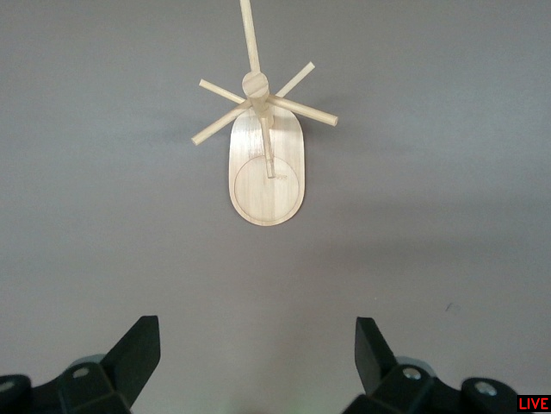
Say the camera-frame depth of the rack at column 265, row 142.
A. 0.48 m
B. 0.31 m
A
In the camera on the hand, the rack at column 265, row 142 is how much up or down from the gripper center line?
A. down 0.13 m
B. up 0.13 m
B
